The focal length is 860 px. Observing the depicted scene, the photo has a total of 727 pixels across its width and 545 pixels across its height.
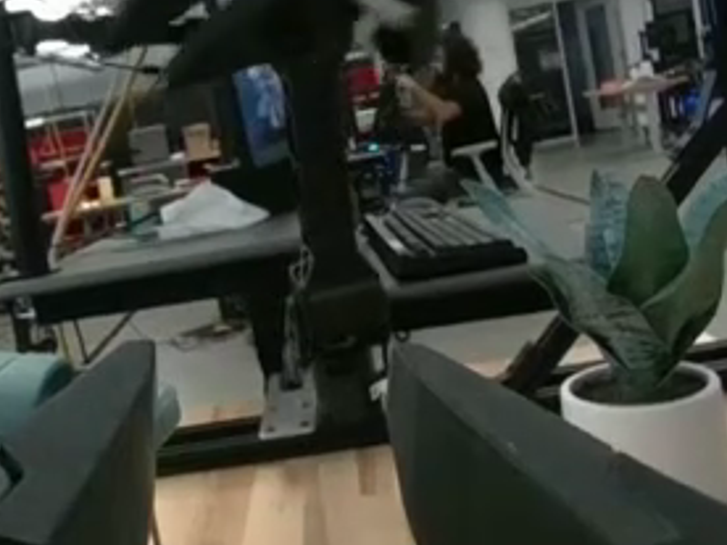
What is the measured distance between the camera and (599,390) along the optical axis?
0.593 meters

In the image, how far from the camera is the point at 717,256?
1.765 ft

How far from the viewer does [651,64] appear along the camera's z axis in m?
4.674

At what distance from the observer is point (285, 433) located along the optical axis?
64.4 cm

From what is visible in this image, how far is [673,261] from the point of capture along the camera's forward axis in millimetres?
545

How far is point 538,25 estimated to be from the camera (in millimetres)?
4630

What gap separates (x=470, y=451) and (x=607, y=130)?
484.5 cm

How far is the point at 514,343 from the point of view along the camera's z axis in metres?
0.716

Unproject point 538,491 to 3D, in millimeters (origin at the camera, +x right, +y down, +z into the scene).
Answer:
(14, 18, 74)

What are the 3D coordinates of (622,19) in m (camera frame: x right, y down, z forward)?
(1.302, -1.306, 4.642)

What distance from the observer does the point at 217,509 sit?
0.553 metres

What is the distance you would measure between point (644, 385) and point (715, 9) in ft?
0.910

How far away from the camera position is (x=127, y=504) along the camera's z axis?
8.1cm

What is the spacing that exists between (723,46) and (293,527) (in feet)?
1.482

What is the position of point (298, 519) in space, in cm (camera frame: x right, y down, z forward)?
(-4.1, 14.8, 52.2)

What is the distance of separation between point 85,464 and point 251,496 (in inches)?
20.14
